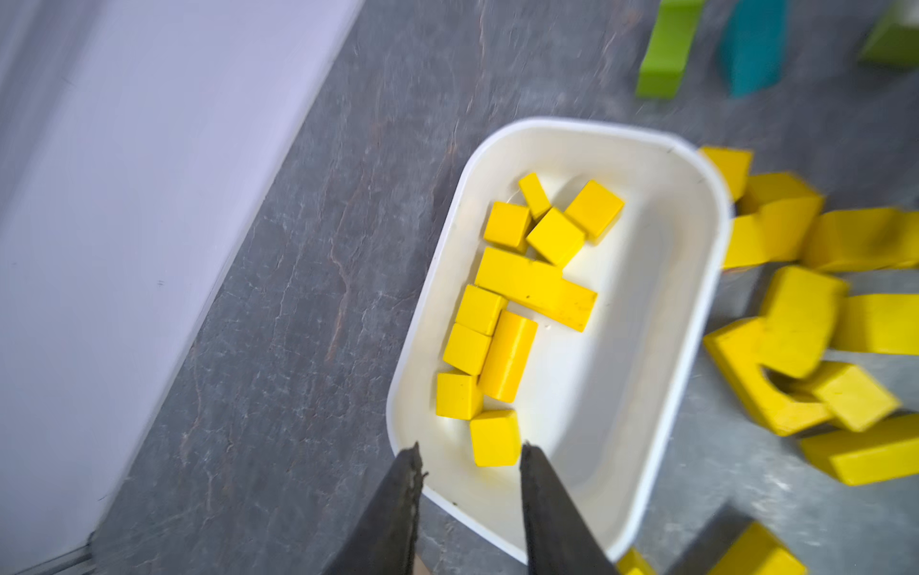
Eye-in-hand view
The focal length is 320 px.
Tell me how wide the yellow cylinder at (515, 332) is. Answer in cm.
Around 2.9 cm

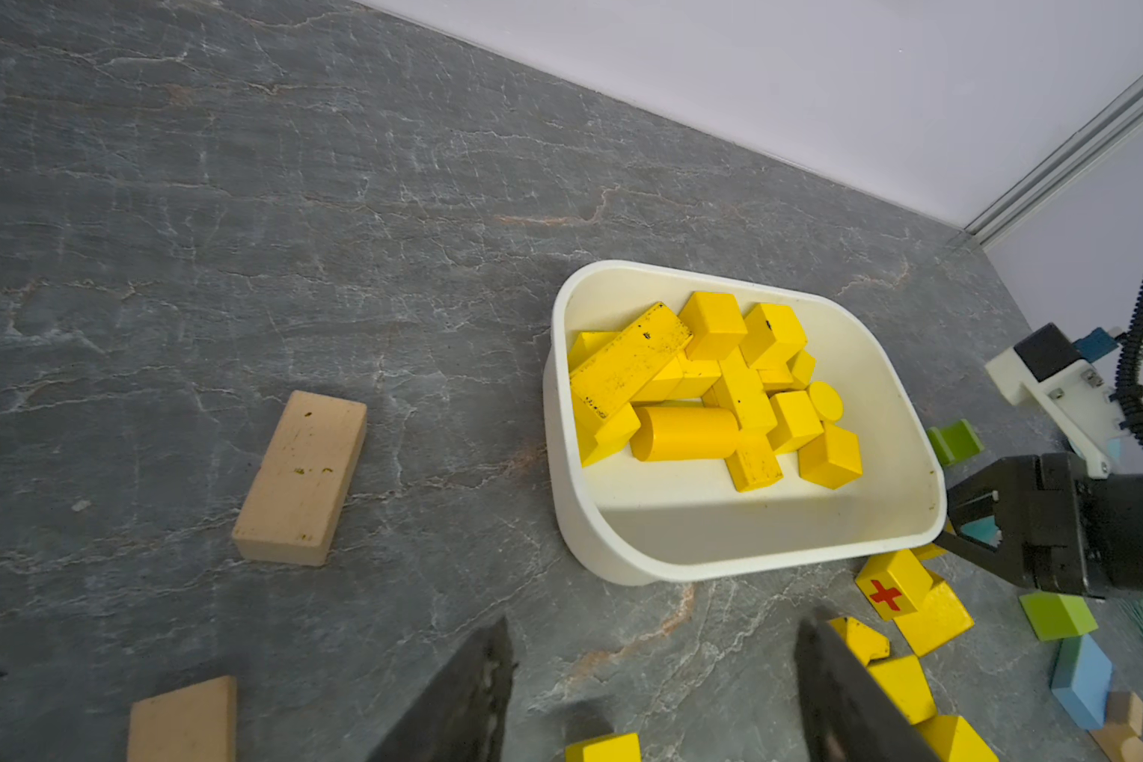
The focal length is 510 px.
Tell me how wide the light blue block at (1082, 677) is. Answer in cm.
Around 4.4 cm

